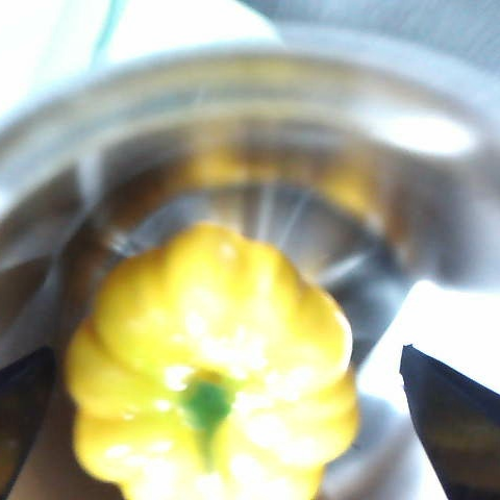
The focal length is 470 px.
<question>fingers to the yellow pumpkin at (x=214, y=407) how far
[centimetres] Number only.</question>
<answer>1.4</answer>
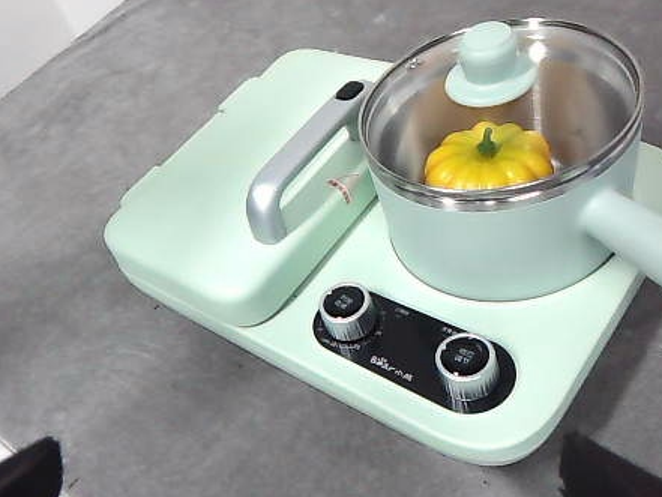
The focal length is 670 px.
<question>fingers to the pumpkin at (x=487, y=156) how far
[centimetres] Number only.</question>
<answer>33.8</answer>
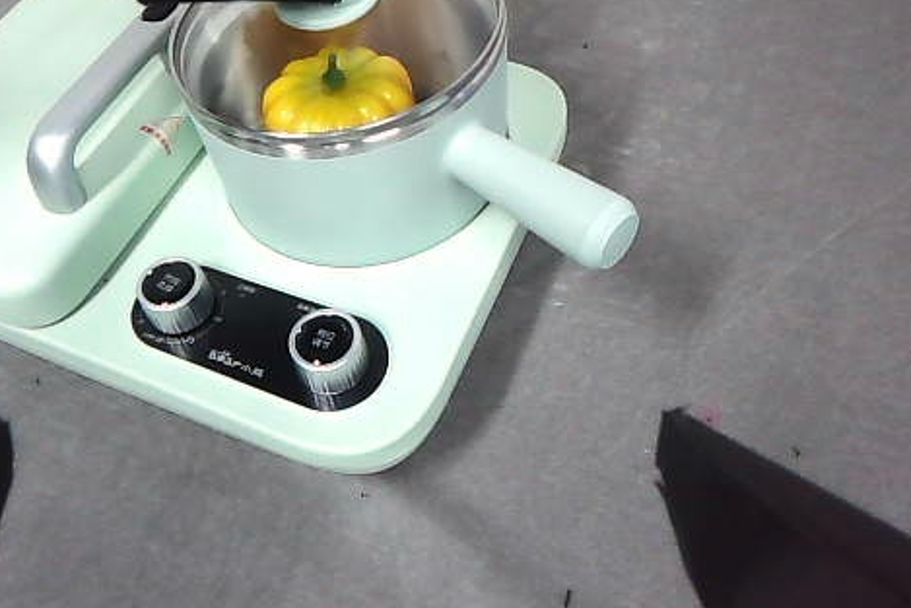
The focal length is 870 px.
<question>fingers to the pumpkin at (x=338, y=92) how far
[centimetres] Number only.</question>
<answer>32.7</answer>
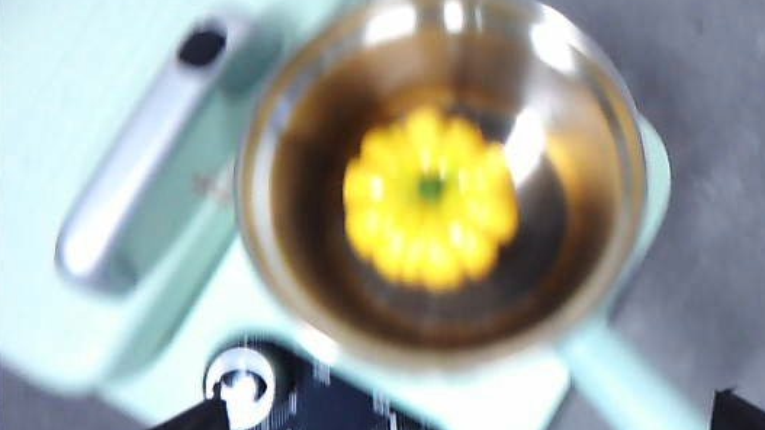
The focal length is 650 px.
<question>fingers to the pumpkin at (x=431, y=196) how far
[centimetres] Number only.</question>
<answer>16.6</answer>
